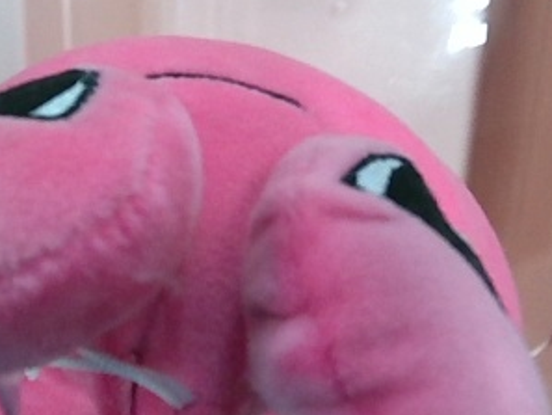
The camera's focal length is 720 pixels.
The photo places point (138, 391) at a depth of 126 millimeters.
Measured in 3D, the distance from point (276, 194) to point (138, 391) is 43 millimeters.
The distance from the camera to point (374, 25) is 356 millimeters.
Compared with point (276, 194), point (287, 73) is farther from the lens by 34 millimeters.
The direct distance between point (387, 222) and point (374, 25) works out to 260 millimeters.
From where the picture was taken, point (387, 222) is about 115 millimeters away.
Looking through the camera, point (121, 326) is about 121 millimeters away.
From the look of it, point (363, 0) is 353 millimeters from the camera.
